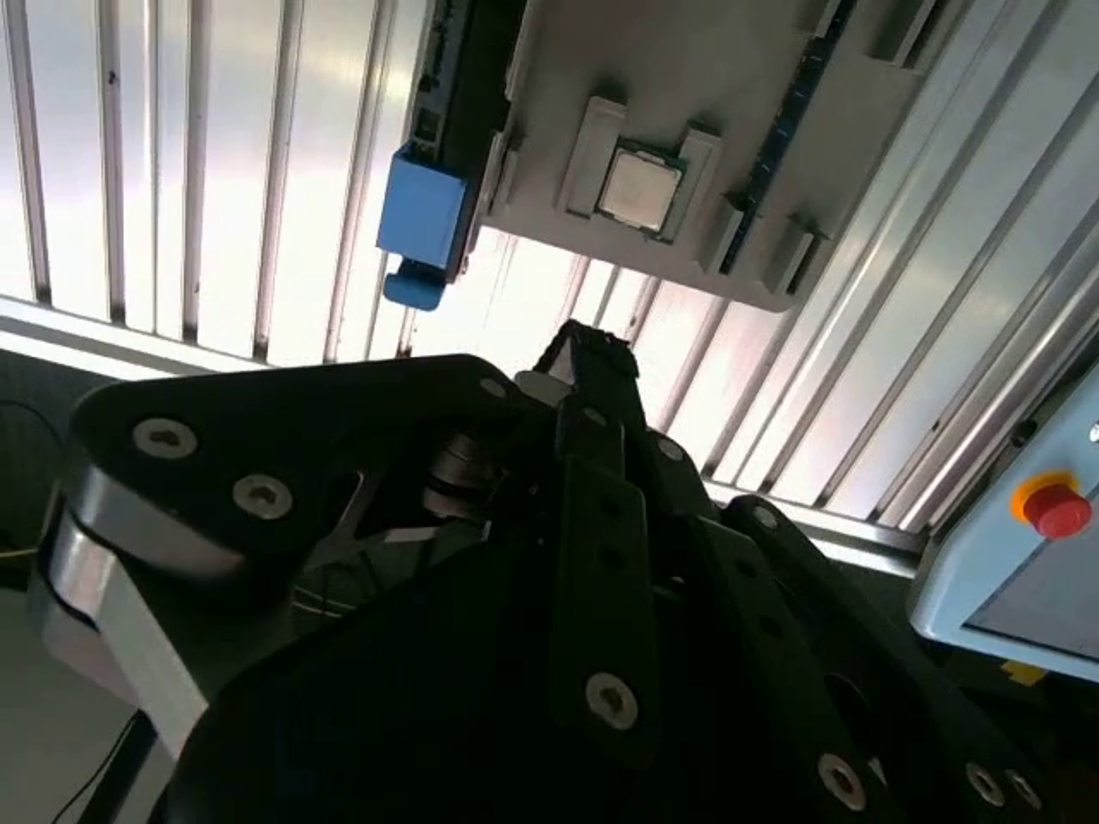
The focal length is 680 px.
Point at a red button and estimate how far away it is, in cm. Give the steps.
Position in the image: (1055, 510)
Endpoints: (1039, 492), (1079, 532)
Span in pixels = sqrt((1079 - 1039)**2 + (532 - 492)**2) = 57 px
Actual span ~ 3.0 cm
Depth = focal length * actual span / span in pixels = 680 * 3.0 / 57 = 35.8 cm
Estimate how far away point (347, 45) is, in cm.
30.8
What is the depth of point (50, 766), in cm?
138.1
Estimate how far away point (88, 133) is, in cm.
33.0
